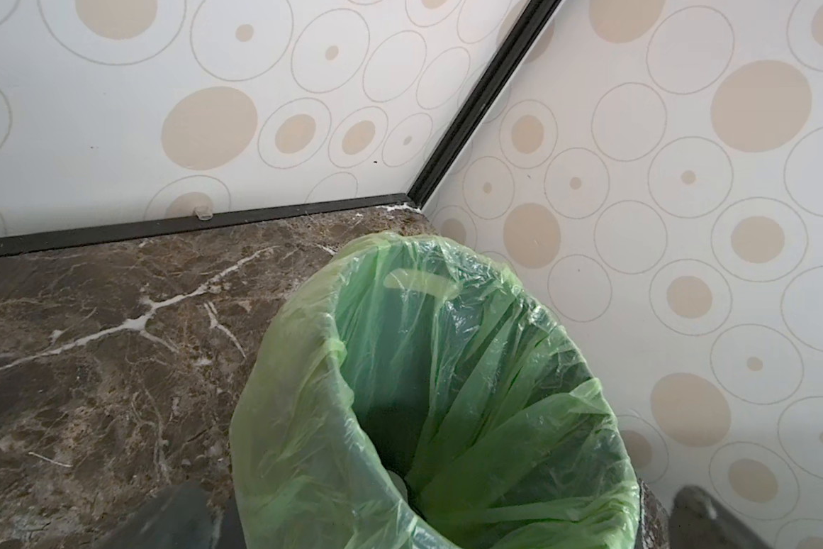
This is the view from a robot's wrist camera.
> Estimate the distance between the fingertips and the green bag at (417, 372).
0.279 m.
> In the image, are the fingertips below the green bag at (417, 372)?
Yes.
